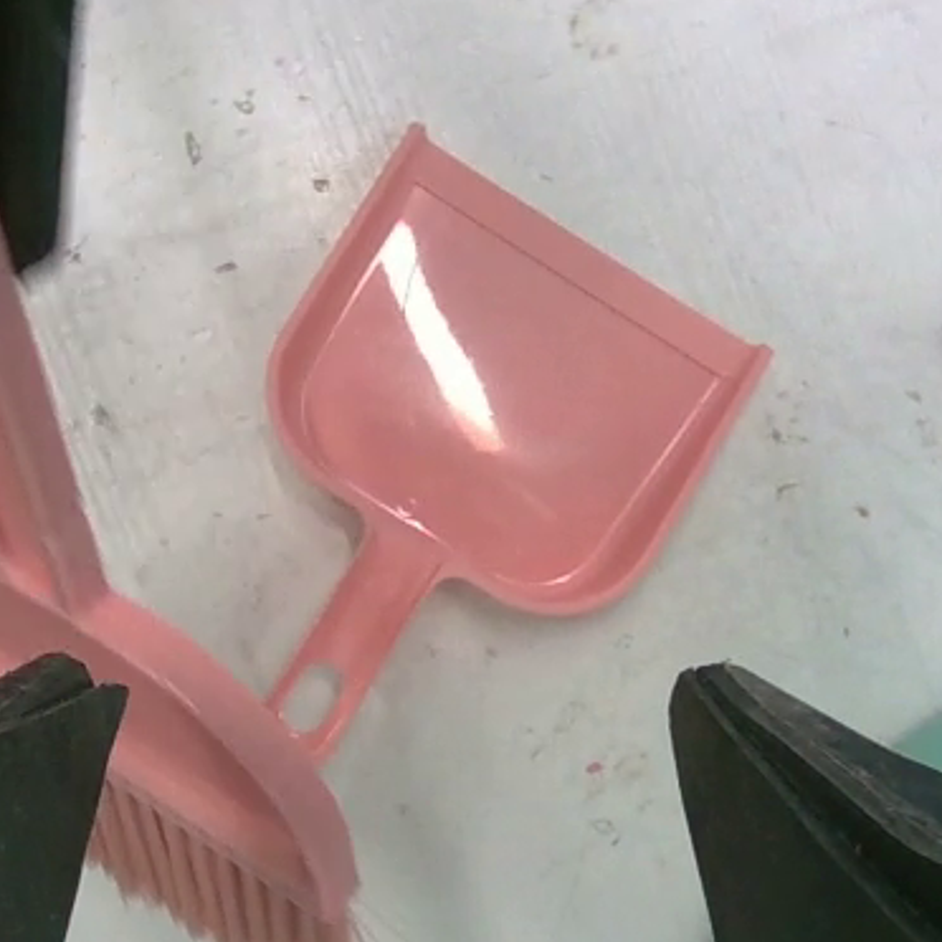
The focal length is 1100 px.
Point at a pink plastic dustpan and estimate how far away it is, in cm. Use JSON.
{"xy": [507, 393], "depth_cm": 37.8}
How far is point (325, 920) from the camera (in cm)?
20.4
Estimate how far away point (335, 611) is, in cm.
34.2
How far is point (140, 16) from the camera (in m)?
0.372
